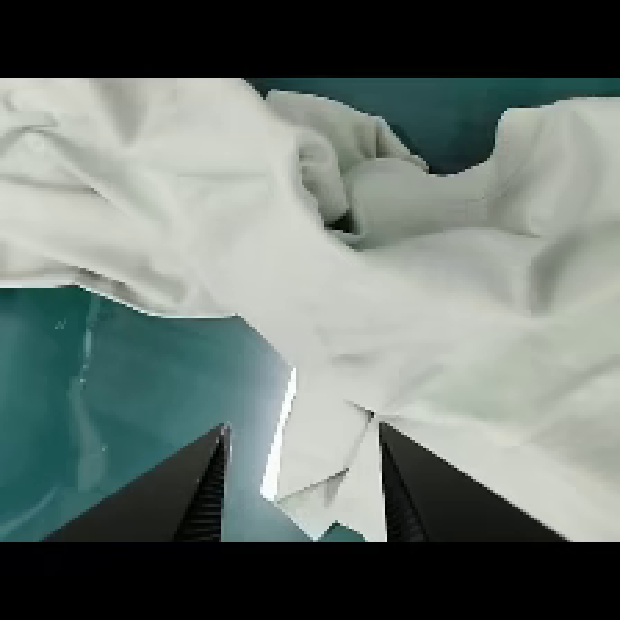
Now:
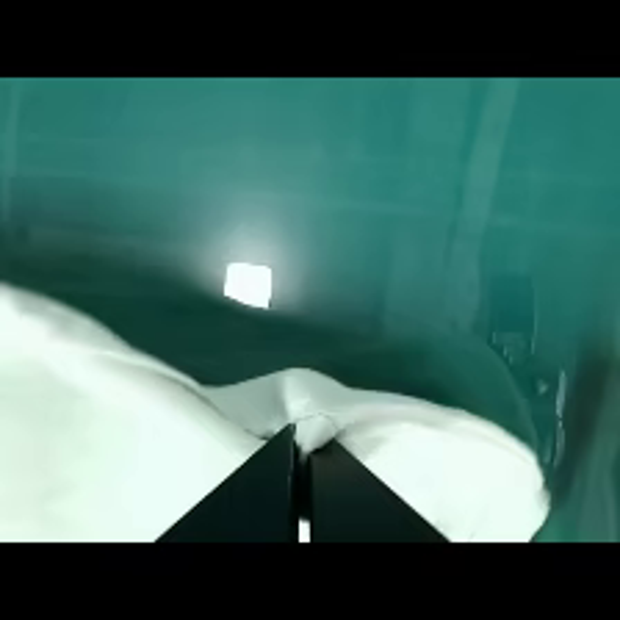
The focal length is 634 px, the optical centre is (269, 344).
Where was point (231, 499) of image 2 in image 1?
on the gripper
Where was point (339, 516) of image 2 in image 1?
on the gripper
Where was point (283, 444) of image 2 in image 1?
on the gripper
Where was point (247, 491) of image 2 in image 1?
on the gripper
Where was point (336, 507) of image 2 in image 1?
on the gripper
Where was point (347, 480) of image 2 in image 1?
on the gripper
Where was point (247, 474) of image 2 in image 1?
on the gripper
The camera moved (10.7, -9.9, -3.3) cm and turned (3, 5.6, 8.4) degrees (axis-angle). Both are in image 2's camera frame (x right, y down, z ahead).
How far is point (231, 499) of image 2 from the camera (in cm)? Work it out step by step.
Match in image 1: it moves with the camera, so can't triangulate
Depth ≈ 12.0 cm
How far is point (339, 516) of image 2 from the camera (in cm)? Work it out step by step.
Match in image 1: it moves with the camera, so can't triangulate
Depth ≈ 11.4 cm
